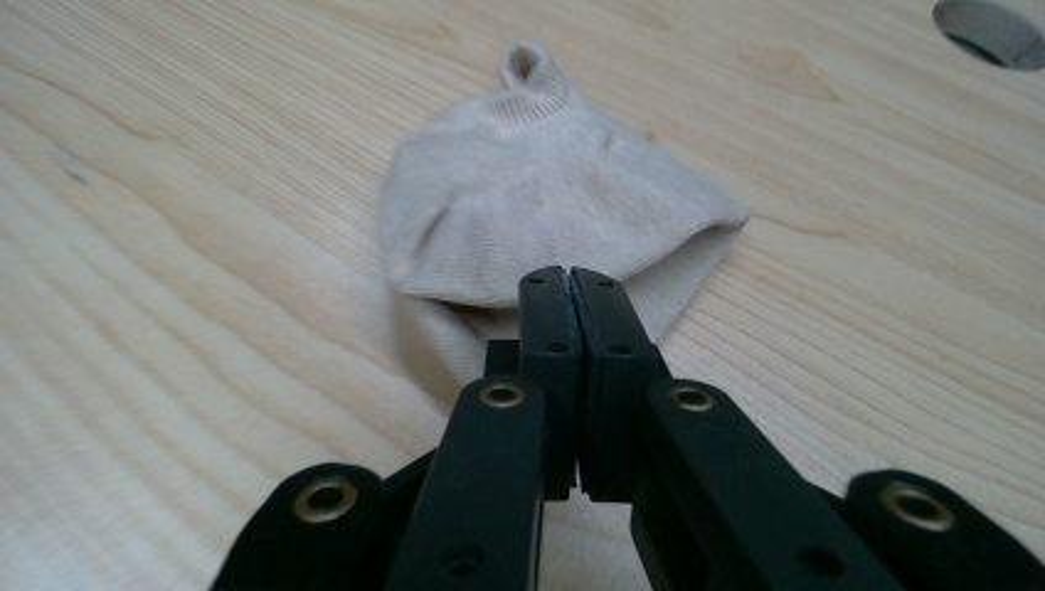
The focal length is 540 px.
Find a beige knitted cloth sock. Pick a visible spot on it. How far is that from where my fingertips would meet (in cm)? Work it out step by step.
Where the fingertips would meet: pixel (564, 326), depth ~ 11.2 cm
Beige knitted cloth sock: pixel (531, 188), depth ~ 13.2 cm
Ahead = object depth - fingertip depth = 13.2 - 11.2 = 2.0 cm
Right of the fingertips ~ -0.6 cm
Down from the fingertips ~ -3.3 cm
Straight-line distance = sqrt(ahead**2 + right**2 + down**2) = sqrt(2.0**2 + (-0.6)**2 + (-3.3)**2) = 3.9 cm
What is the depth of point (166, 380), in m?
0.121
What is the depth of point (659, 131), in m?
0.175
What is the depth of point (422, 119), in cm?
16.7
